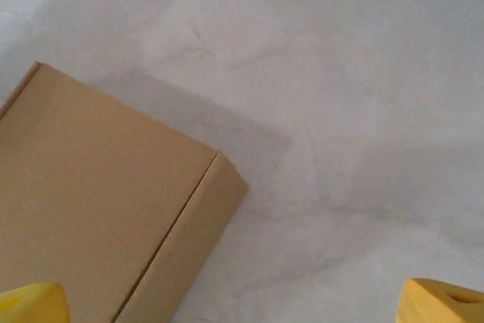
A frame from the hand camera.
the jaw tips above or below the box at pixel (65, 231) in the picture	Below.
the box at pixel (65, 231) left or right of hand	Left.
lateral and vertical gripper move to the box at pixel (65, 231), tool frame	Left by 84 mm and down by 58 mm.
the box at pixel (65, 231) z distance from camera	209 mm.
